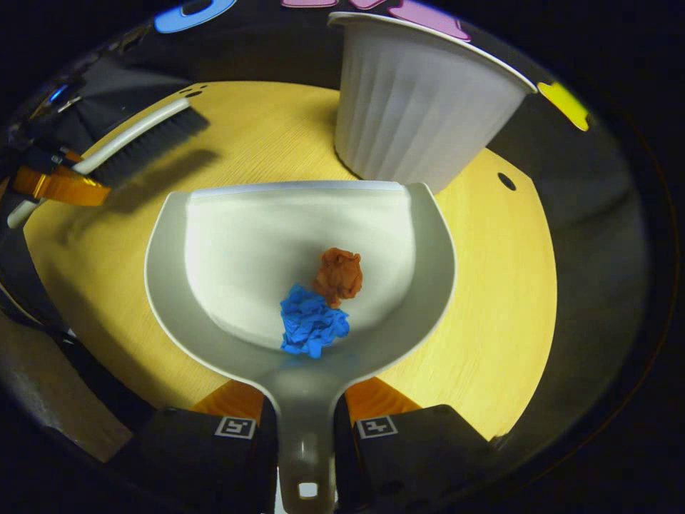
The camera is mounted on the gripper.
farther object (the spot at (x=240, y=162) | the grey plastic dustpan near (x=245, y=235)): spot at (x=240, y=162)
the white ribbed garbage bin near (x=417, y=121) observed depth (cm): 15.3
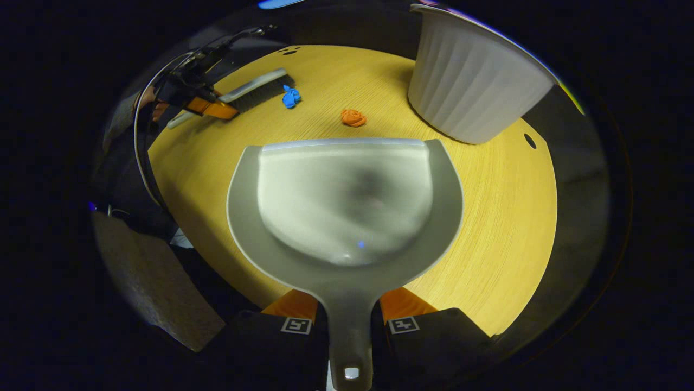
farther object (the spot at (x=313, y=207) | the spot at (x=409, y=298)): spot at (x=313, y=207)
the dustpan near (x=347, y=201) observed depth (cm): 17.2
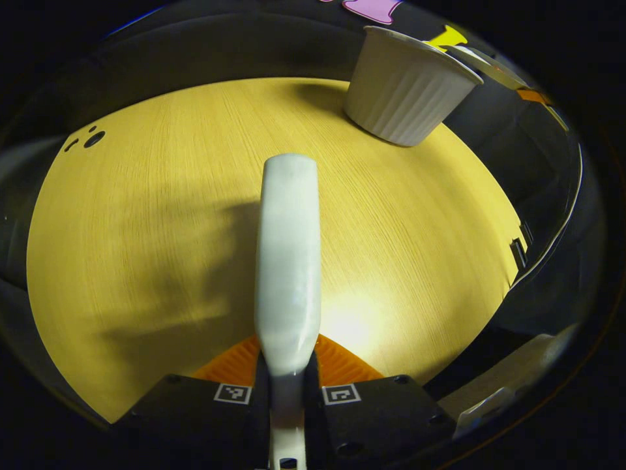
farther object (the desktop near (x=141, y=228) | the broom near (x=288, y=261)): desktop
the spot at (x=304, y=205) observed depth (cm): 11.2
